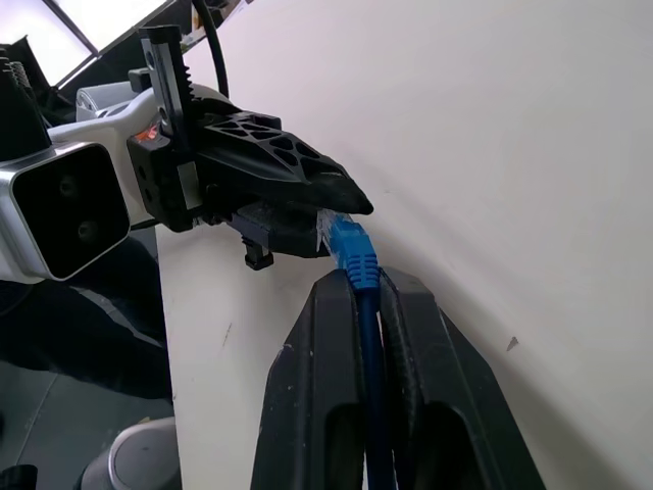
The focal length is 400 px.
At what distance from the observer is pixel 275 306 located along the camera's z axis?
0.23 metres

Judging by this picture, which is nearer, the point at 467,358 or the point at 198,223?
the point at 467,358

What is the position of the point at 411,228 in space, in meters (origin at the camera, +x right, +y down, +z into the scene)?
(0.048, -0.009, 0.213)

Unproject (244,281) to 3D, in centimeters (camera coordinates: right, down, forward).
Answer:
(-4.9, 2.3, 25.6)

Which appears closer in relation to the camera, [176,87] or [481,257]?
[176,87]

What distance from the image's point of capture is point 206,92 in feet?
0.61

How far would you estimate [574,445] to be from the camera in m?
0.13

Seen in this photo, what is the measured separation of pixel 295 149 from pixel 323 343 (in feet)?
0.26

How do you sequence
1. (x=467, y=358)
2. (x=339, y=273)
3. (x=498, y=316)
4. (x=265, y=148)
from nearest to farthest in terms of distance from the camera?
(x=467, y=358)
(x=339, y=273)
(x=265, y=148)
(x=498, y=316)

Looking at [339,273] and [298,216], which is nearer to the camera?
[339,273]

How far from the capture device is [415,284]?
8.1 cm

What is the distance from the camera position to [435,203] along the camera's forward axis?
0.21 m

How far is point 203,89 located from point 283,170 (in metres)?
0.09

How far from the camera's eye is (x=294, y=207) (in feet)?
0.47

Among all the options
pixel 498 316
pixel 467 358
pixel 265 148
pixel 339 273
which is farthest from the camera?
pixel 498 316

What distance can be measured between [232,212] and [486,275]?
11.3 centimetres

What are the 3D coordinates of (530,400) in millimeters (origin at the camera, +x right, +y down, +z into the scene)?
(75, 56, 143)

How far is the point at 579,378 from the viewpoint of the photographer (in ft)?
0.46

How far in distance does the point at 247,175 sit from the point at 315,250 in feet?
0.11

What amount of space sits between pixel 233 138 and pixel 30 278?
0.285ft

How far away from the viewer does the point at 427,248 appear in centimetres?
20.1

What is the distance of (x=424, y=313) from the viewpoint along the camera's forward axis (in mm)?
72

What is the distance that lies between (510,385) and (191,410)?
164 mm
